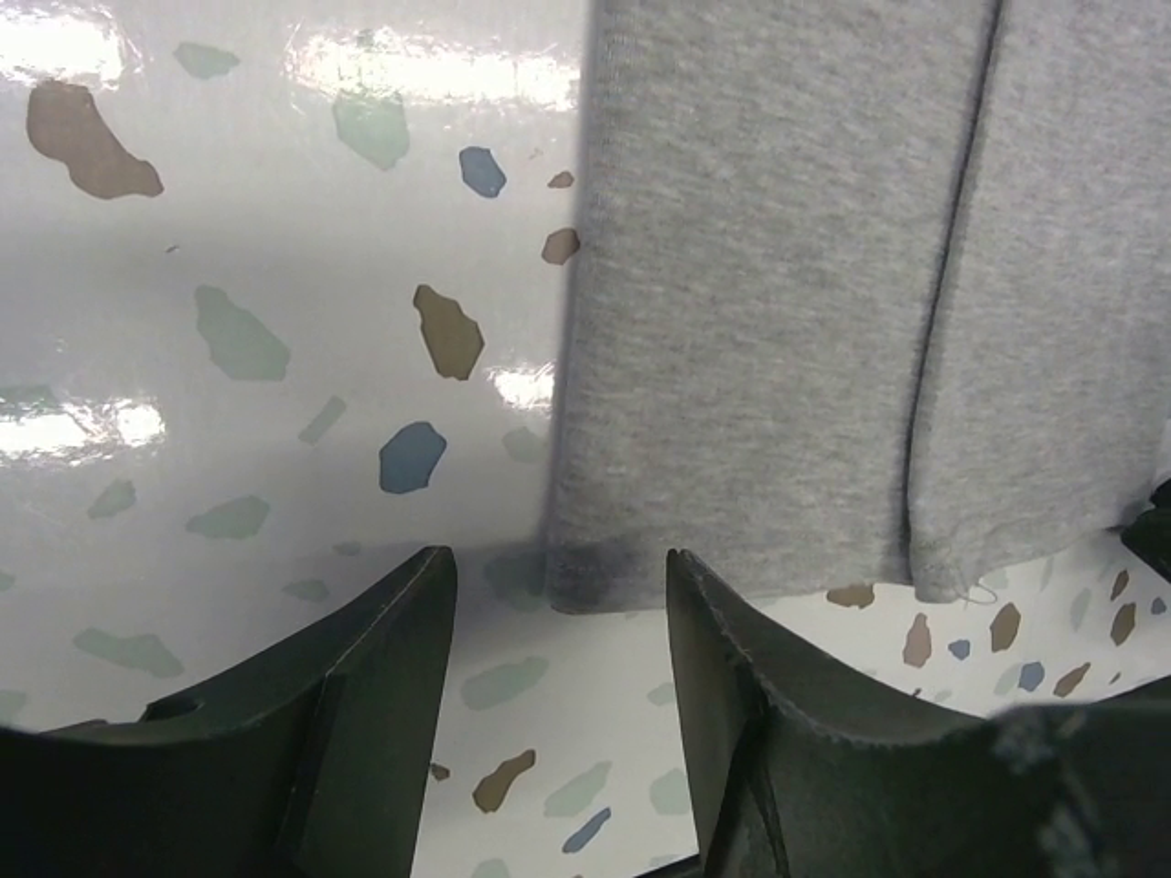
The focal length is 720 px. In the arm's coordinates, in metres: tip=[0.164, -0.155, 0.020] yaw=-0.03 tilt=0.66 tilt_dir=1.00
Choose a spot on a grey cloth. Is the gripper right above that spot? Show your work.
Grey cloth: pixel (1047, 388)
Where the gripper would land: (539, 539)
Gap right in the image ≈ 0.157 m
Gap up in the image ≈ 0.023 m
Image right, in the arm's axes = (cos(yaw), sin(yaw)) = (cos(-0.03), sin(-0.03)) = (1.000, -0.030)
Image up, in the arm's axes = (-sin(yaw), cos(yaw)) = (0.030, 1.000)
Move = gap right × image right + gap up × image up = 0.157 × (1.000, -0.030) + 0.023 × (0.030, 1.000) = (0.158, 0.018) m
New position = tip + move = (0.164, -0.155) + (0.158, 0.018) = (0.322, -0.137) m
Distance to move = √(0.158² + 0.018²) = 0.159 m
Lined up (within 0.02 m)? 0.159 ≥ 0.02, so no
